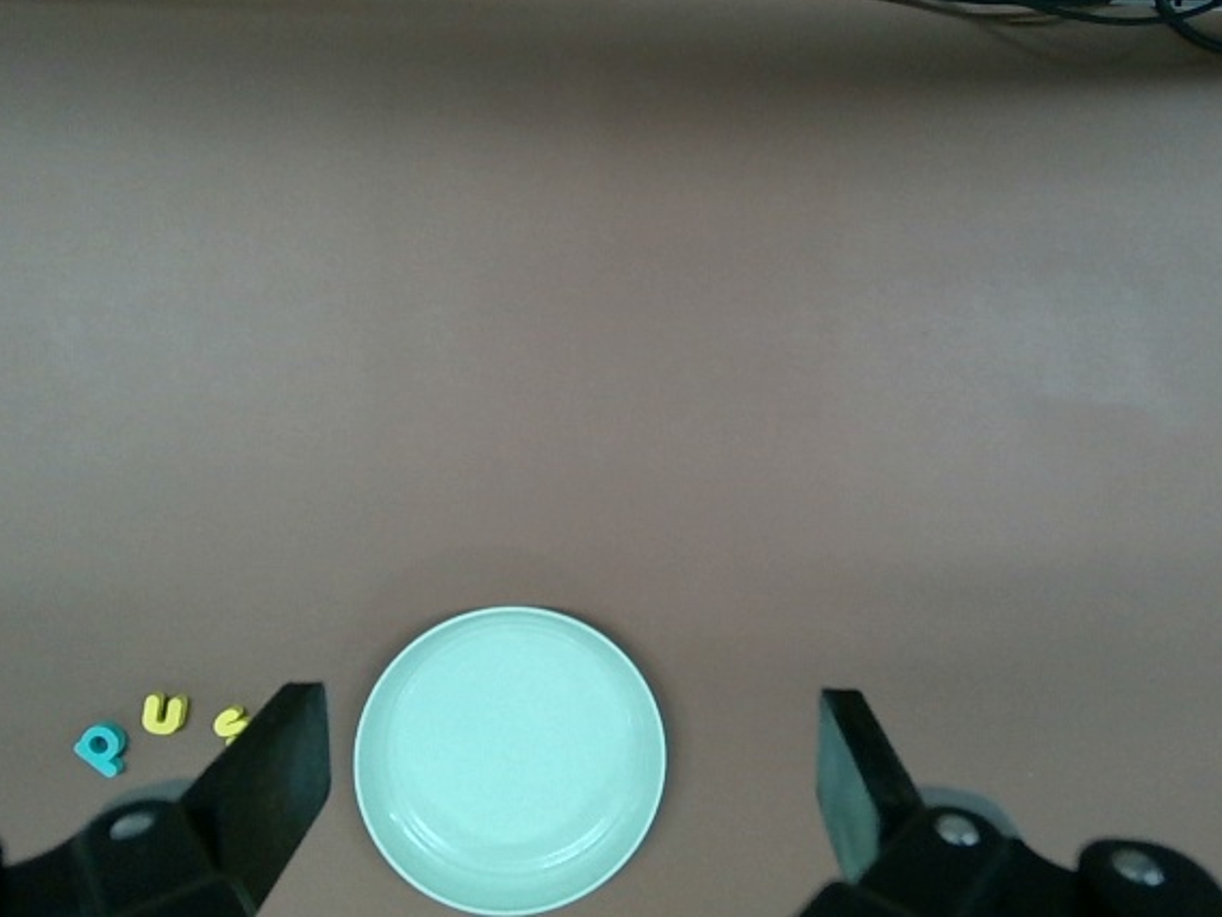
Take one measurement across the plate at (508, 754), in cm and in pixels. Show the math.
True size ≈ 19.8 cm
Opposite edges: (356, 762), (665, 762)
Apparent size = 665 − 356 = 309 px
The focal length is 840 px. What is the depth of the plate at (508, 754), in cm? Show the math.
Distance = focal length × true size ÷ apparent size = 840 × 19.8 ÷ 309 = 53.8 cm
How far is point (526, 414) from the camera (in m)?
0.558
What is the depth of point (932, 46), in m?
0.582
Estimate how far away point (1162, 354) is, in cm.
58.7
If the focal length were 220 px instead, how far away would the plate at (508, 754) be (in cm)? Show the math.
Distance = focal length × true size ÷ apparent size = 220 × 19.8 ÷ 309 = 14.1 cm
